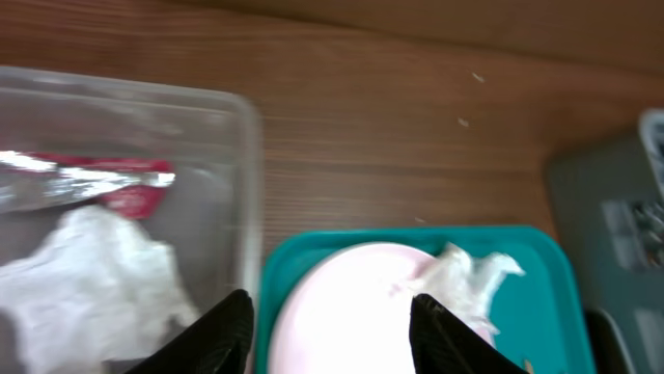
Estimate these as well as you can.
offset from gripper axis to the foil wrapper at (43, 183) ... left 205 mm, down 29 mm
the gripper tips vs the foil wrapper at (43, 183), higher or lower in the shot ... lower
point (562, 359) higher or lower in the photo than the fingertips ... lower
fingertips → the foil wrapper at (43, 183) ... 251 mm
